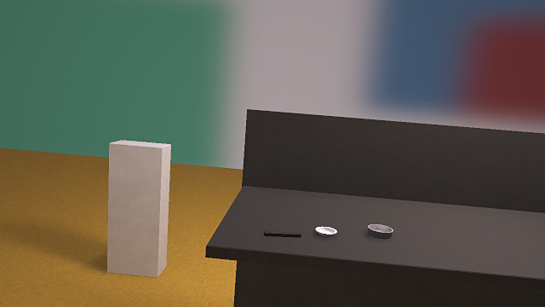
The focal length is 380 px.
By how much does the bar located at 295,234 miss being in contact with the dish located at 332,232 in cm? 4.6 centimeters
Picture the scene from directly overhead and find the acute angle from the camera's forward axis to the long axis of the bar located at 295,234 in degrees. 84 deg
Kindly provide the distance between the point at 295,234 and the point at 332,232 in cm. 11.1 centimeters
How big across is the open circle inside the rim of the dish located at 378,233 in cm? 6.0 centimeters
